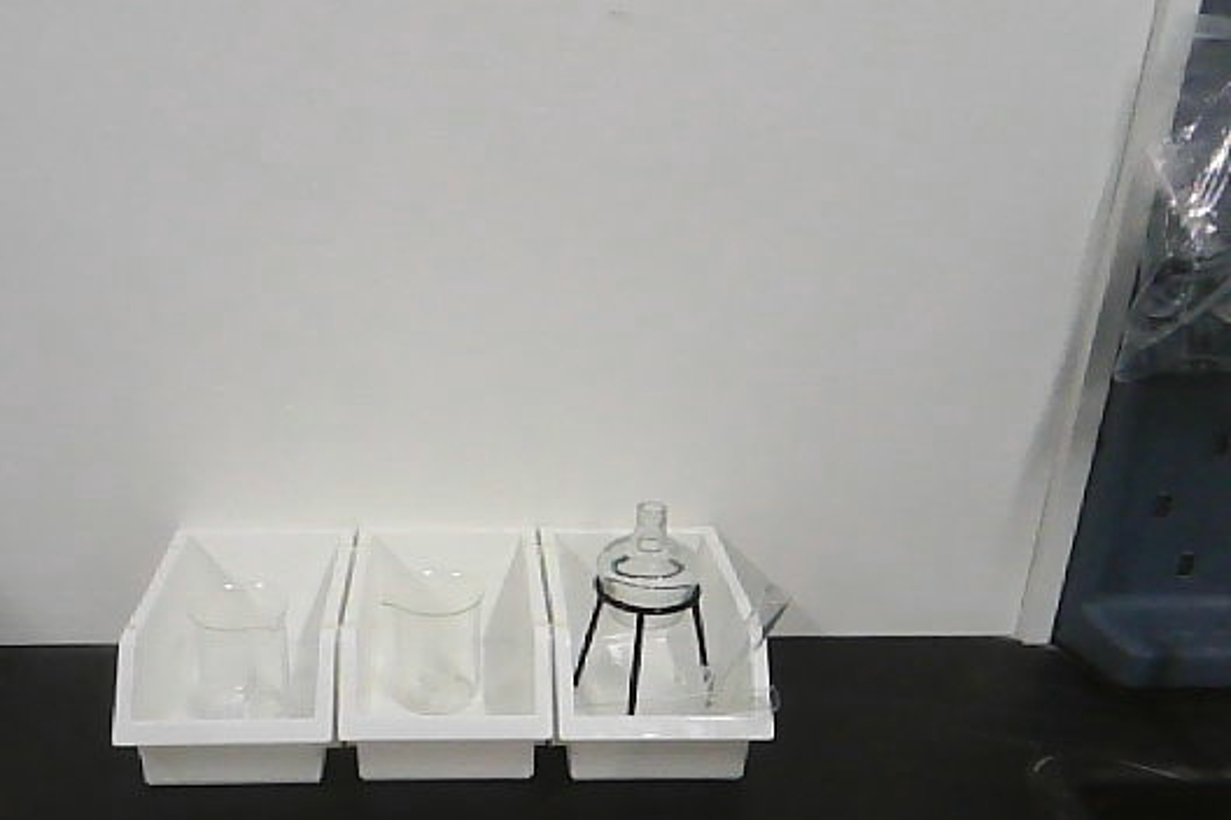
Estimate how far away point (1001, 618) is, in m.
1.057
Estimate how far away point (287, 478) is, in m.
0.985
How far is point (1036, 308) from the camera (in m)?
0.941
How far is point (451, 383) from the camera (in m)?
0.953
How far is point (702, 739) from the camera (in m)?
0.824
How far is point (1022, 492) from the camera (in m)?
1.010
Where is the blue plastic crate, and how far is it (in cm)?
(1145, 599), 101.1 cm
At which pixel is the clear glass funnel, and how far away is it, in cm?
(740, 611), 88.2 cm
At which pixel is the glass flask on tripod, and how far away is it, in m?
(646, 581), 0.888 m
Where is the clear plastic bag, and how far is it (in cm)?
(1176, 324), 84.3 cm
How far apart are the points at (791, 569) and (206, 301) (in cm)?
55.2
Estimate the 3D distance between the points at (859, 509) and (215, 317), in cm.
57.1
